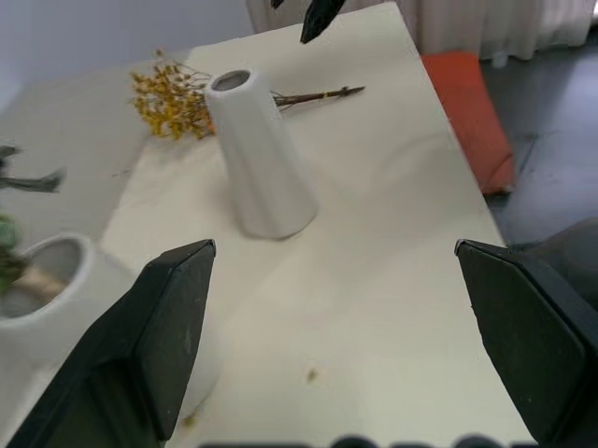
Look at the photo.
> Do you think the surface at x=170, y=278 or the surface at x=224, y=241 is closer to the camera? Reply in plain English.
Should be the surface at x=170, y=278.
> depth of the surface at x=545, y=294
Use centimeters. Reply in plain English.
About 6.9 cm.
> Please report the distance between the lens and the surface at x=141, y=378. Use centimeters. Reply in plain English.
I'd estimate 6.1 cm.
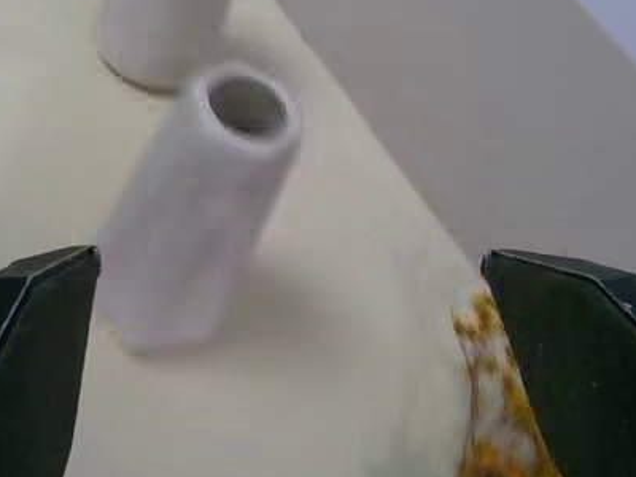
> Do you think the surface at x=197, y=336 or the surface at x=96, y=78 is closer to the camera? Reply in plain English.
Should be the surface at x=197, y=336.
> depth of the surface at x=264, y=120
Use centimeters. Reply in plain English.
About 23.4 cm.
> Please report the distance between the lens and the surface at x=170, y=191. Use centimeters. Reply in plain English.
I'd estimate 22.9 cm.
